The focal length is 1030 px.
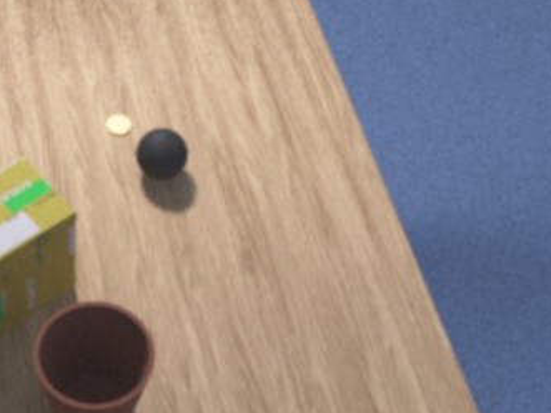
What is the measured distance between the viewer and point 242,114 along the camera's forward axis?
0.835 meters

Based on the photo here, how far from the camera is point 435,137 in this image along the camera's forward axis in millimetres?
1876

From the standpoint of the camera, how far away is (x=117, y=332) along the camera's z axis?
636 mm

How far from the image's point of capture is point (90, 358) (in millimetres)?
659

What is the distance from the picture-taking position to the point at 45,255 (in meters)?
0.650

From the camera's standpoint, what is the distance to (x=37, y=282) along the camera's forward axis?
2.187 ft

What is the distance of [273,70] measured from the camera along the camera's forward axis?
34.21 inches

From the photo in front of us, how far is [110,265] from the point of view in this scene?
730mm

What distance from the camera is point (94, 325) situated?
2.082 feet
